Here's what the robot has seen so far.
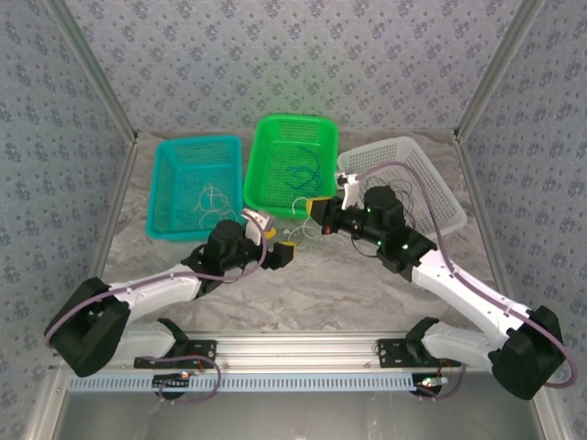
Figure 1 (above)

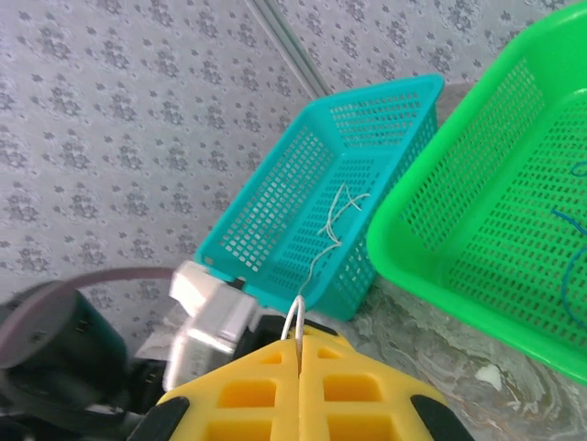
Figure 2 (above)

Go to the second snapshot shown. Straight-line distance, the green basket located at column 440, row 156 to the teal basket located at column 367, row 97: 0.201m.
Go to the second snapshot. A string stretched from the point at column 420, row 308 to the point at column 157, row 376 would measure 0.268m.
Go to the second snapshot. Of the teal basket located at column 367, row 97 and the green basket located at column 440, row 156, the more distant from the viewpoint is the teal basket.
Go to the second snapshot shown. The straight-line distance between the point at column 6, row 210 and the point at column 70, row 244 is 0.104m.
